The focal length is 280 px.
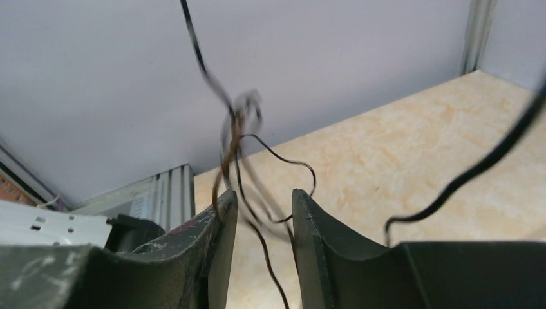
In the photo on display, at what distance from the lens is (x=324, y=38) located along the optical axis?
0.562 metres

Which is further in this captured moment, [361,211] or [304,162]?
[304,162]

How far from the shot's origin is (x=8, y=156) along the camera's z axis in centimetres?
51.9

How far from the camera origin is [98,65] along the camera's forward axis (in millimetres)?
485

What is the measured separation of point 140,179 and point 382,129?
1.802 feet

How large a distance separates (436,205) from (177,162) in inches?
20.58

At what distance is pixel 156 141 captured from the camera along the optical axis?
59.8 centimetres

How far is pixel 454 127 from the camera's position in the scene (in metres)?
0.525

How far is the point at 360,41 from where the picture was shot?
0.585 meters

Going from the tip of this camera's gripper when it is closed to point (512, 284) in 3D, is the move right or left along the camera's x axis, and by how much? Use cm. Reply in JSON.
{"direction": "right", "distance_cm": 3.1}

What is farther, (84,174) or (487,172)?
(84,174)

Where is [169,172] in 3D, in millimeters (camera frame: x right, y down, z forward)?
(-240, 37, 643)

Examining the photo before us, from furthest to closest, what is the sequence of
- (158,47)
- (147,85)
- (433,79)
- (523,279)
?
(433,79) > (147,85) > (158,47) > (523,279)

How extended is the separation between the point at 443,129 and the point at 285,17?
0.369 m

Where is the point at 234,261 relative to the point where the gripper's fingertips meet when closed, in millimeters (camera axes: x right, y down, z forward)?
(-56, 143, 282)

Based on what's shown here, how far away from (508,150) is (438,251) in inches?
22.15

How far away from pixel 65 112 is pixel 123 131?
10.1 cm

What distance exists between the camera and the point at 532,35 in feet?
1.775

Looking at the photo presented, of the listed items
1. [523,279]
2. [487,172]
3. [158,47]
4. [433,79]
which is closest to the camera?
[523,279]

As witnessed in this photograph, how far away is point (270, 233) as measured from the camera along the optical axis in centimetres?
45.3

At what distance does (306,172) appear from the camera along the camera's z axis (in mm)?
537

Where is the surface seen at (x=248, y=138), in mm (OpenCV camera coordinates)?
(-57, -41, 650)

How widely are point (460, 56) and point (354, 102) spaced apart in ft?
0.941

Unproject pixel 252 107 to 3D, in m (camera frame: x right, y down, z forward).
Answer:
(-0.045, -0.107, 0.609)

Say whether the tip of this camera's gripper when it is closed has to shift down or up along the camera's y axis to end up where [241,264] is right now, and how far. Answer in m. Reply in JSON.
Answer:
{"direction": "down", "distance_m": 0.144}

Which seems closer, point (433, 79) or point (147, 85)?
point (147, 85)

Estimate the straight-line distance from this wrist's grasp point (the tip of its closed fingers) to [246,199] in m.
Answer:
0.380
